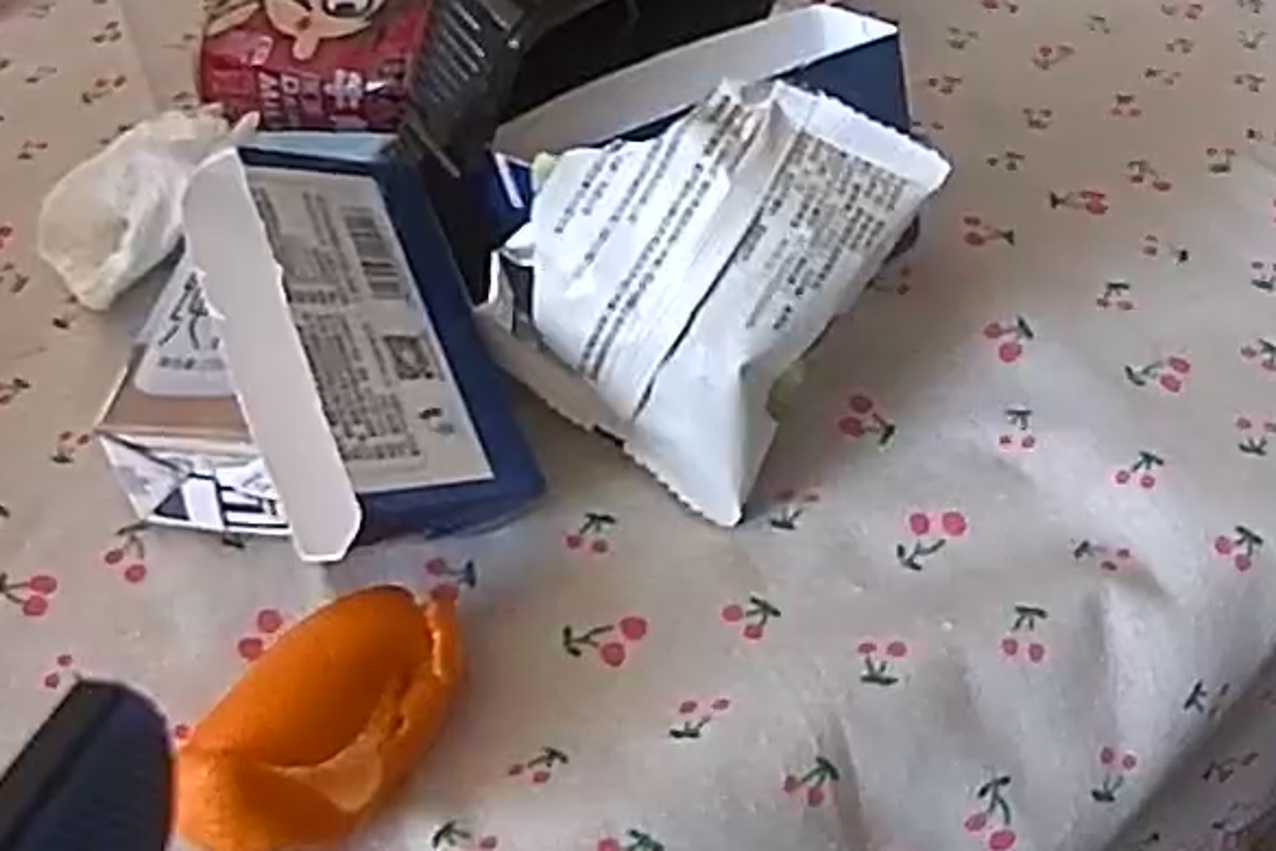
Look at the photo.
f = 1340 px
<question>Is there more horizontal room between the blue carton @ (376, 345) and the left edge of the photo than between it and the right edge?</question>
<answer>No.</answer>
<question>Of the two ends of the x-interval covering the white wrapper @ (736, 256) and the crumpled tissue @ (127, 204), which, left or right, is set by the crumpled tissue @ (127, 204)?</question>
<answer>Left.</answer>
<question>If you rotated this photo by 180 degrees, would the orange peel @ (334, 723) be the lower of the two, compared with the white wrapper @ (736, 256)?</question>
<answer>No.</answer>
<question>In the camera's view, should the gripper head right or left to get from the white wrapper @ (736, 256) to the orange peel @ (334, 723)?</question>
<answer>Left.</answer>
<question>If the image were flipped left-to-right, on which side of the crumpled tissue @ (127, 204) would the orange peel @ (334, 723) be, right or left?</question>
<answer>Left.</answer>
